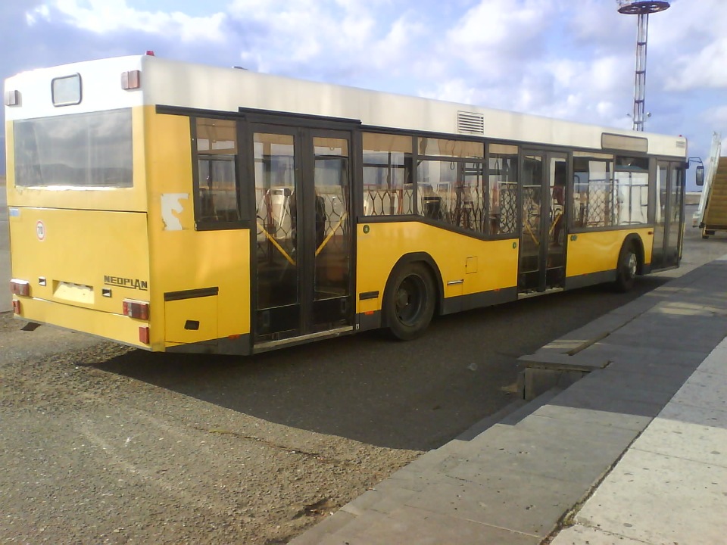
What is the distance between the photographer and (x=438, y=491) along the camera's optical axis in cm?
413

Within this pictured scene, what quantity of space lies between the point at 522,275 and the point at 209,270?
565 cm

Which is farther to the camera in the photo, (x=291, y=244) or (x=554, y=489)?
(x=291, y=244)

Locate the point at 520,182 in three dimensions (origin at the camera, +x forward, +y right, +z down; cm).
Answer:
(1046, 227, -131)

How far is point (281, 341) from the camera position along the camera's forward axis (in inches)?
284

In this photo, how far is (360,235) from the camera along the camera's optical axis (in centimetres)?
801

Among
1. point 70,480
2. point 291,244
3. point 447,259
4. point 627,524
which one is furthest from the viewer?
point 447,259

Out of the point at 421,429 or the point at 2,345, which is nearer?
the point at 421,429

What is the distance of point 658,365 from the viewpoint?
7043 millimetres

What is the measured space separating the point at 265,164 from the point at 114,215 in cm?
147

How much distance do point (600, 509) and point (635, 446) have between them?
114 cm

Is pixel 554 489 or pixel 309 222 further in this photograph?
pixel 309 222

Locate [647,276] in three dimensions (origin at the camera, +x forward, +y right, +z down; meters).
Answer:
(15.91, 6.25, 0.09)

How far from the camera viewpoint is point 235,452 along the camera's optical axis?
5.15 metres

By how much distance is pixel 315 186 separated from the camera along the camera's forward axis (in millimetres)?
7465

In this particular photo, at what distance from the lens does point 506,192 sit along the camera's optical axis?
10227 mm

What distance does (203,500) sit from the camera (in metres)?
4.33

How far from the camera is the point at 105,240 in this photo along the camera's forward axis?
21.2ft

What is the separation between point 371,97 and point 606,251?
250 inches

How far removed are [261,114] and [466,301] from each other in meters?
4.16

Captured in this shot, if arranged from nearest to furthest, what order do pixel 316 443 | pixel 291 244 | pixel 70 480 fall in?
1. pixel 70 480
2. pixel 316 443
3. pixel 291 244

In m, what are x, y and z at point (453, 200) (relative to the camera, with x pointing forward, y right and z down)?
(9.31, 1.15, -0.92)

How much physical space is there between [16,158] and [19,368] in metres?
2.11
